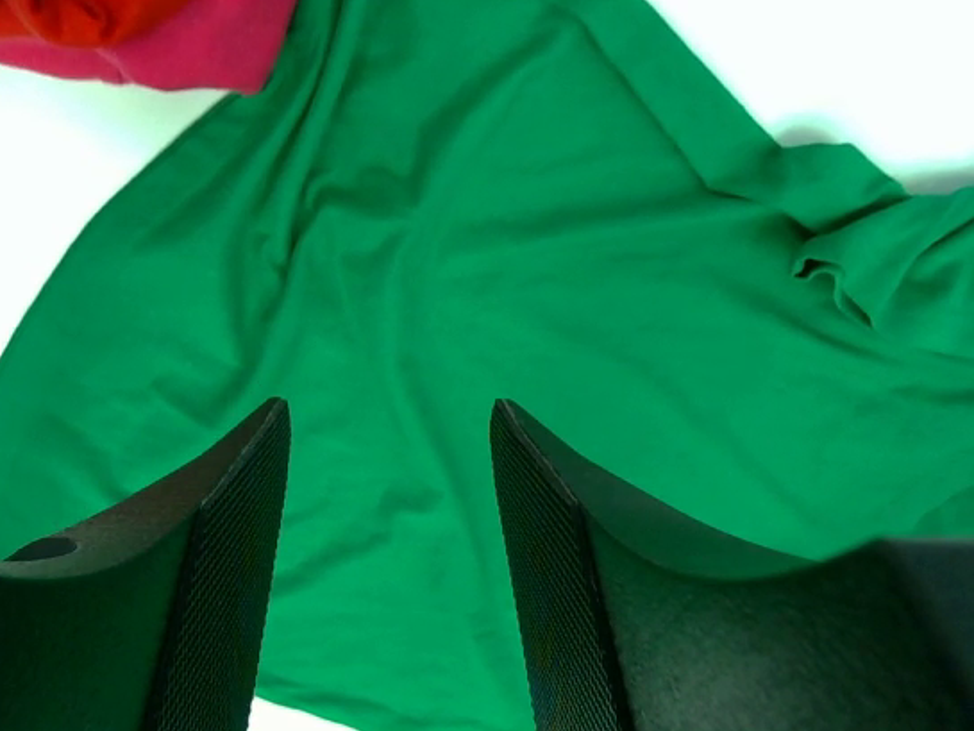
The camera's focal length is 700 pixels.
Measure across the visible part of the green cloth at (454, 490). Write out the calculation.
Physical span ≈ 39.8 cm
Edges: (310, 710), (719, 86)
Span in the image = √((719 − 310)² + (710 − 86)²) = 746 px
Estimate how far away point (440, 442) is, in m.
0.366
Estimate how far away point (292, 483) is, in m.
0.363
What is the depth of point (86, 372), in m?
0.336
